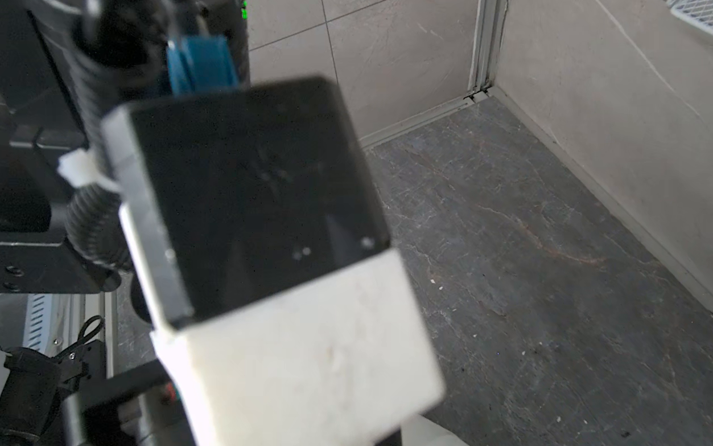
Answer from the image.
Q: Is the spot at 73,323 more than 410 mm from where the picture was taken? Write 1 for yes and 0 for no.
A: 1
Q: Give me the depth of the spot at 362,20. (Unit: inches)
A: 23.5 in.
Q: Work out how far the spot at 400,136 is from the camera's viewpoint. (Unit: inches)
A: 26.4 in.
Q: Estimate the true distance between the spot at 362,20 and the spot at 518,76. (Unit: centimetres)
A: 28.1 cm.
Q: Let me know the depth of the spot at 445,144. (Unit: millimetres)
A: 642 mm.
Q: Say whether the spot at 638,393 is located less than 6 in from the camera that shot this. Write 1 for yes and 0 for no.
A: 0
